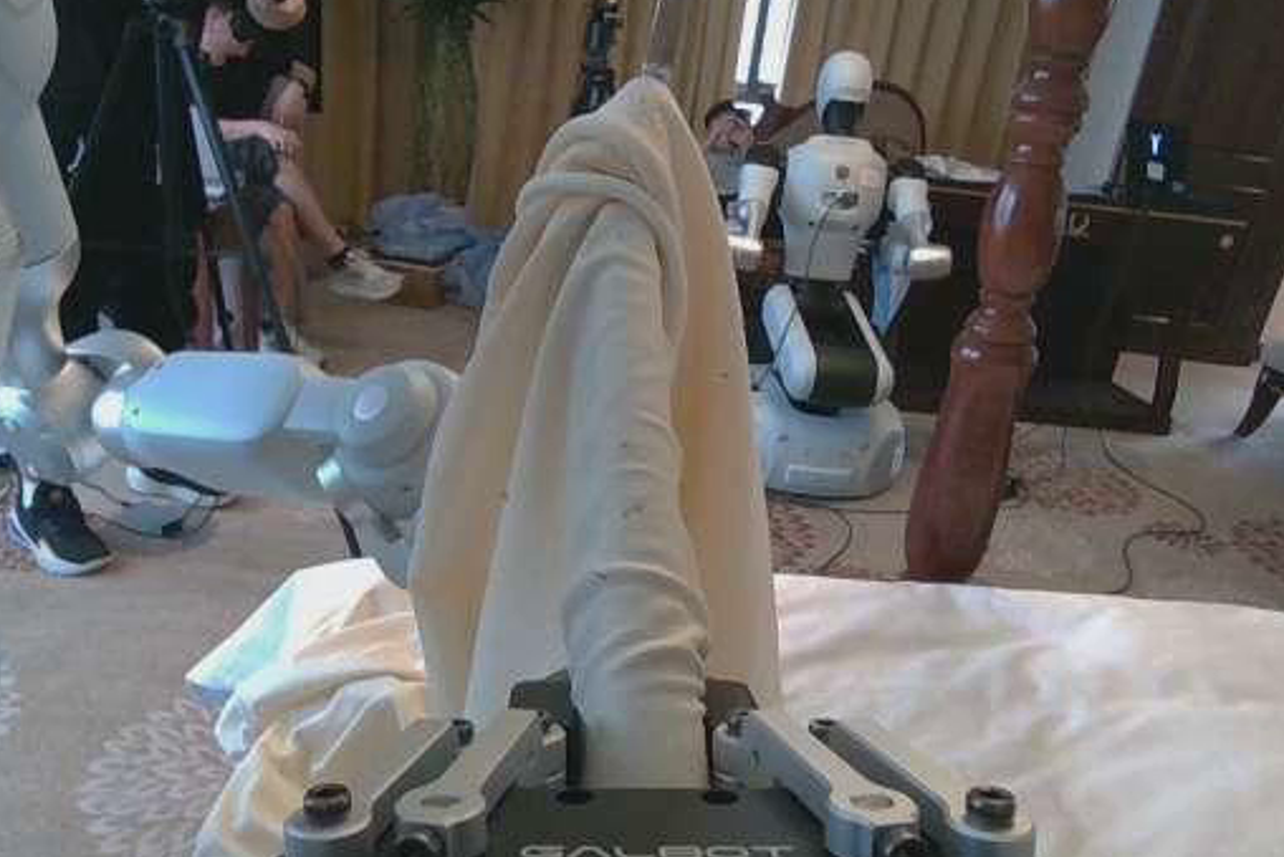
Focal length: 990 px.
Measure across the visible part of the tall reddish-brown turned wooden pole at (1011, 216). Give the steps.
Actual span ≈ 7.3 cm
Opposite edges: (986, 210), (1057, 227)
Span in the image = √((1057 - 986)² + (227 - 210)²) = 73 px
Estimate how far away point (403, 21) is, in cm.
453.6
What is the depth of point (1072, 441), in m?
3.514
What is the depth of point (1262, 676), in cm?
89.0
